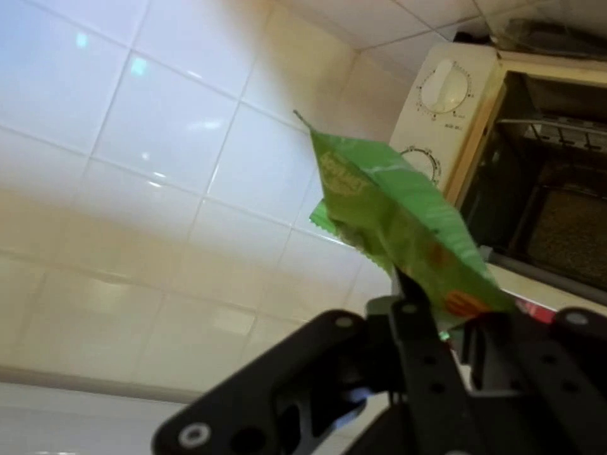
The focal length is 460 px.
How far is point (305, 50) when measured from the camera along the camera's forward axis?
20.74 inches

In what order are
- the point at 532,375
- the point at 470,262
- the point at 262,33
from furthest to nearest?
the point at 262,33 > the point at 470,262 > the point at 532,375

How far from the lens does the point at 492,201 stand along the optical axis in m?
0.449

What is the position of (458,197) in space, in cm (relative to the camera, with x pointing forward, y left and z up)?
(39.4, -13.5, 2.6)

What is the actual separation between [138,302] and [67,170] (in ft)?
0.491

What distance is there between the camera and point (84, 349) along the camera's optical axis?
0.502 meters

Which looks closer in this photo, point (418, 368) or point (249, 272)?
point (418, 368)

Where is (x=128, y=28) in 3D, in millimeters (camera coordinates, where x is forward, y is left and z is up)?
(467, 167, 192)

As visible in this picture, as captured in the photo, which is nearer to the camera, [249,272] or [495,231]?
[495,231]

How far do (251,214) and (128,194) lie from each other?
12.9cm

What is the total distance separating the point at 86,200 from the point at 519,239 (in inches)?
18.68

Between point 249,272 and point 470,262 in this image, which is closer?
point 470,262

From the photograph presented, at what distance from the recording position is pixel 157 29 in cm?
47.5

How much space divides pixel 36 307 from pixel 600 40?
0.547 m

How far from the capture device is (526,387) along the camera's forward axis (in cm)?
9.0

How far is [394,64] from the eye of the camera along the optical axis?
536 millimetres

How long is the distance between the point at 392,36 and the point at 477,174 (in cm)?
17.4

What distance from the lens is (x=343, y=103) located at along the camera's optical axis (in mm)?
556

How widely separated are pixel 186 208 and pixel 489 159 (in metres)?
0.316

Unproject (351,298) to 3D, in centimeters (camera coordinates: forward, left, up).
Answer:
(61.1, -6.5, -9.5)

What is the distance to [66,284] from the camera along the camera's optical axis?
1.595 feet

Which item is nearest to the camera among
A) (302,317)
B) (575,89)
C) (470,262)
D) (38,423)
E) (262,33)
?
(470,262)

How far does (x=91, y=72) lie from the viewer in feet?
1.521
